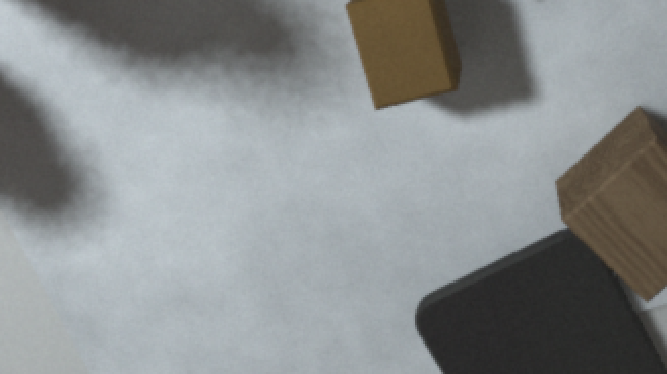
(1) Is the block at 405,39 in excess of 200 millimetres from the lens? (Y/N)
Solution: Y
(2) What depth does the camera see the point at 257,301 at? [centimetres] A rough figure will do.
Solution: 39 centimetres
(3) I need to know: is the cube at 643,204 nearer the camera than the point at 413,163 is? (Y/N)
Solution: Y
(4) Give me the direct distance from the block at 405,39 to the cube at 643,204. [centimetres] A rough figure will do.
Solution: 9 centimetres
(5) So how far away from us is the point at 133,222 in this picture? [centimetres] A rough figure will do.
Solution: 39 centimetres
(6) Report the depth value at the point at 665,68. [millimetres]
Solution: 338 millimetres
